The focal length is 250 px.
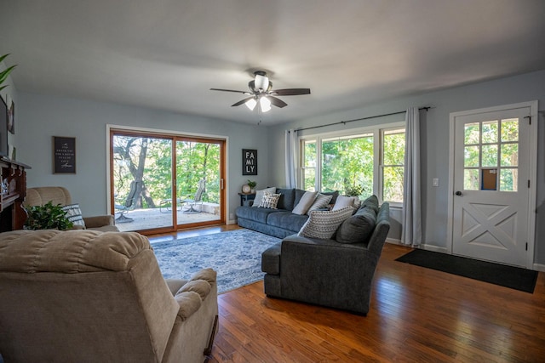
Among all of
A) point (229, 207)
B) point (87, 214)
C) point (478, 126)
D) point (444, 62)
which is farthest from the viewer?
point (229, 207)

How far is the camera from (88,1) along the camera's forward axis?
188 cm

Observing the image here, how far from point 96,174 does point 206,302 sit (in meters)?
4.20

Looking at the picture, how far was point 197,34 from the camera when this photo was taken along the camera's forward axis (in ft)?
7.63

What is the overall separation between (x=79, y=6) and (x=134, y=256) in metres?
2.19

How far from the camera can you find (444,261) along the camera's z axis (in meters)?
3.57

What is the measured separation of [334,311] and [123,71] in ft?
11.9

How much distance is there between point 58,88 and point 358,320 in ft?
16.3

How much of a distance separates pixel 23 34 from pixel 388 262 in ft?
15.6

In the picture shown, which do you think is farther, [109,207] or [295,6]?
[109,207]

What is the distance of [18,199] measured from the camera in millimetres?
2096

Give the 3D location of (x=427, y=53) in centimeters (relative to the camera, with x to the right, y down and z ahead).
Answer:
(164, -136, 269)

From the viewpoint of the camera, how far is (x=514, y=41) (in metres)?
2.45

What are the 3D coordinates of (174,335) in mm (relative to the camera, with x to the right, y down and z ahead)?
(-405, 634, 1045)

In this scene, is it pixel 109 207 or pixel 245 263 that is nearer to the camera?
pixel 245 263

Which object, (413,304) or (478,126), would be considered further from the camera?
(478,126)

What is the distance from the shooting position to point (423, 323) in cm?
211

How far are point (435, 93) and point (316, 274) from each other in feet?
11.6

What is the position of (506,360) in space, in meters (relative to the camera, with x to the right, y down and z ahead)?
(1.58, 1.21, 1.71)

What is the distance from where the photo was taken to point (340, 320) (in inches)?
85.1

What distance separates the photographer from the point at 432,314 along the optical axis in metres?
2.24

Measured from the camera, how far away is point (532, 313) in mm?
2266

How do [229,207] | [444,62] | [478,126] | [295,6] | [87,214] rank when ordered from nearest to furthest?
[295,6], [444,62], [478,126], [87,214], [229,207]
